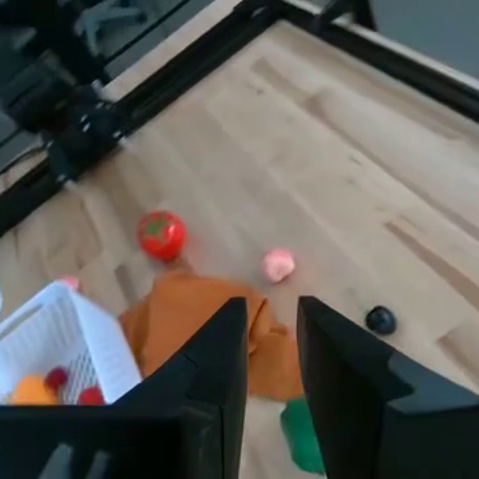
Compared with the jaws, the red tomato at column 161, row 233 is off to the left.
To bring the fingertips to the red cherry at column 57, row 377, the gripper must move 20 centimeters left, 24 centimeters down and 28 centimeters forward.
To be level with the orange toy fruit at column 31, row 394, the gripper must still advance 25 centimeters.
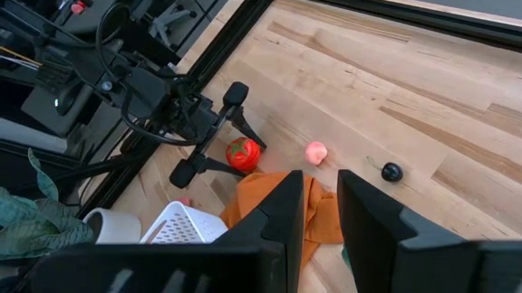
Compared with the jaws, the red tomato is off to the left.
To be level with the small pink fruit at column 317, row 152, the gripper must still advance 28 centimeters.
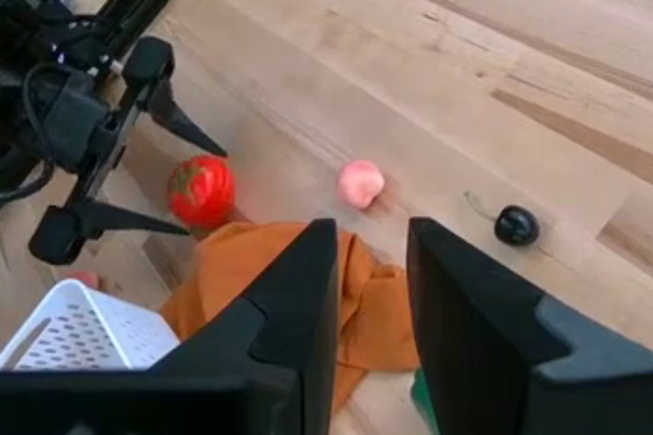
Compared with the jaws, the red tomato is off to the left.
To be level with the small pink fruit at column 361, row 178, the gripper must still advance 29 centimeters.
